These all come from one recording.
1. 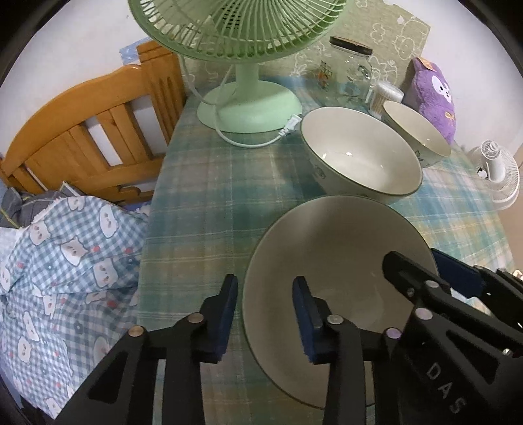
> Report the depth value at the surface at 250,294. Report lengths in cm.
About 9.7cm from the camera.
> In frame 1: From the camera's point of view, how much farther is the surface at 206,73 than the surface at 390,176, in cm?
13.0cm more distance.
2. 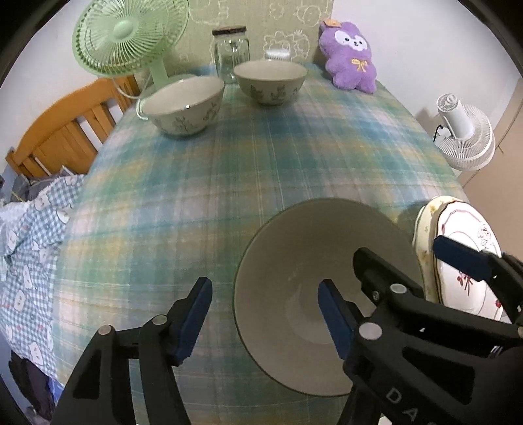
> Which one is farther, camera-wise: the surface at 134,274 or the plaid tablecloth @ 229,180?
That would be the plaid tablecloth @ 229,180.
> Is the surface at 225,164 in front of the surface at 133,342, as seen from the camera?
No.
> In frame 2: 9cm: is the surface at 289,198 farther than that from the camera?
Yes.
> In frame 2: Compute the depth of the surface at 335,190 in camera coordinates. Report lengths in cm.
Looks like 22.6cm.
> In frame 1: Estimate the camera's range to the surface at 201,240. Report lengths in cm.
I'd say 18.1cm.
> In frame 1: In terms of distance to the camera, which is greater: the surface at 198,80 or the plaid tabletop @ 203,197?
The surface at 198,80 is farther.
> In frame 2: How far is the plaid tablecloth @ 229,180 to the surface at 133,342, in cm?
About 20.4cm, straight-line.
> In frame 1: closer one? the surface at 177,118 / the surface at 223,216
The surface at 223,216 is the nearer one.
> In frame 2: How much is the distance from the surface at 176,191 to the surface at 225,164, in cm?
I'd say 7.2cm.
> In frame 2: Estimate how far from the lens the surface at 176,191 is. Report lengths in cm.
Around 23.0cm.
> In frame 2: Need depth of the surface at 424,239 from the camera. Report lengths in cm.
The surface at 424,239 sits about 15.1cm away.
